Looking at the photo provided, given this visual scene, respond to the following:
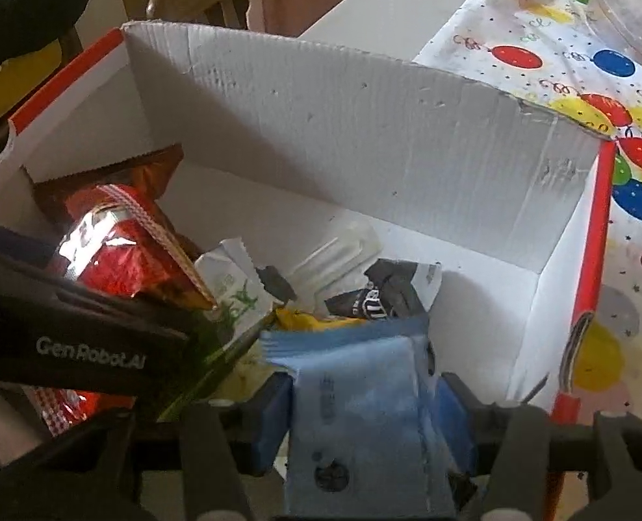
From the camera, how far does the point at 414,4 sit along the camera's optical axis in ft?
1.408

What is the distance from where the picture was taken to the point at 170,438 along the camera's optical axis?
8.6 cm

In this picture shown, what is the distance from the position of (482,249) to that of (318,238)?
8.8 centimetres

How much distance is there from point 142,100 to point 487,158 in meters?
0.202

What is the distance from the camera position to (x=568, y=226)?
0.657 ft

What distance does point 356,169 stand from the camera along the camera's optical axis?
0.807 feet

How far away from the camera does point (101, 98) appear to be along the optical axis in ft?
0.791

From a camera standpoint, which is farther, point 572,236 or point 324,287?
point 324,287

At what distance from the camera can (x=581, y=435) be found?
0.257 feet

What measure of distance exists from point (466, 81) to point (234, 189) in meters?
0.157

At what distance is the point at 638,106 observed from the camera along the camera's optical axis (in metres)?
0.330

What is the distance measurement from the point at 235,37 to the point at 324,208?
0.107m

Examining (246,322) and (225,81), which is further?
(225,81)

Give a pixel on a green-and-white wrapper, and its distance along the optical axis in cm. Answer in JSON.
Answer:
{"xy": [233, 290], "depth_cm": 20.9}

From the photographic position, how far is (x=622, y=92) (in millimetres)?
341

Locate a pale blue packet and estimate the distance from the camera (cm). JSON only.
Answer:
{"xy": [364, 413], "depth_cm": 12.4}

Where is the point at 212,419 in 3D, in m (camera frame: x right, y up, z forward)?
(-0.021, -0.030, 0.088)

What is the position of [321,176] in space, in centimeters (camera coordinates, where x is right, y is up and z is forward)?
(0.0, 4.6, 26.1)

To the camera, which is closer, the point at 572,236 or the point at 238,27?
the point at 572,236
